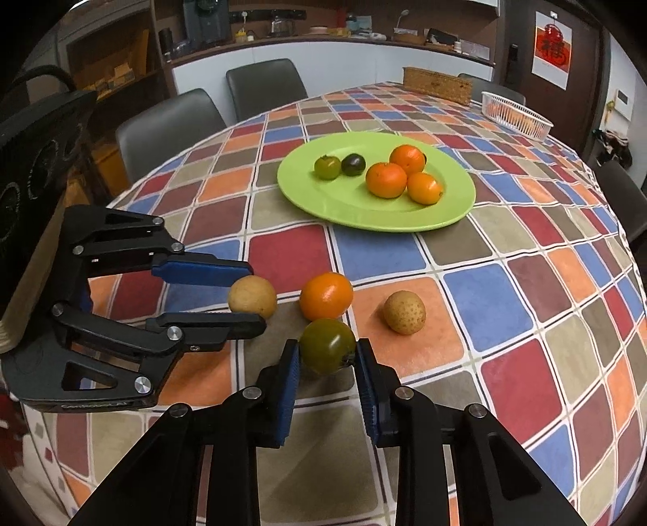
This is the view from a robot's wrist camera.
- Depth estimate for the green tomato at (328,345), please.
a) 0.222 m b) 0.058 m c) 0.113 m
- c) 0.113 m
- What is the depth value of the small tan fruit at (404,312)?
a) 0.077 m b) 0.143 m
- b) 0.143 m
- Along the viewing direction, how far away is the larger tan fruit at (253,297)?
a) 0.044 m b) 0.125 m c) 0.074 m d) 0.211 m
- b) 0.125 m
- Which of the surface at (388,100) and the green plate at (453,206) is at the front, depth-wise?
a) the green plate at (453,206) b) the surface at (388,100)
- a) the green plate at (453,206)
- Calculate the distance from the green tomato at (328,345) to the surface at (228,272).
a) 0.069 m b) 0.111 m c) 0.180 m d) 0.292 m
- a) 0.069 m
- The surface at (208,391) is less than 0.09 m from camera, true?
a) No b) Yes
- a) No
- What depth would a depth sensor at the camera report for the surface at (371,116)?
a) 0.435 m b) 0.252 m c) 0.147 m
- a) 0.435 m
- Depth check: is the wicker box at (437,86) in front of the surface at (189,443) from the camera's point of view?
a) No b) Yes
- a) No
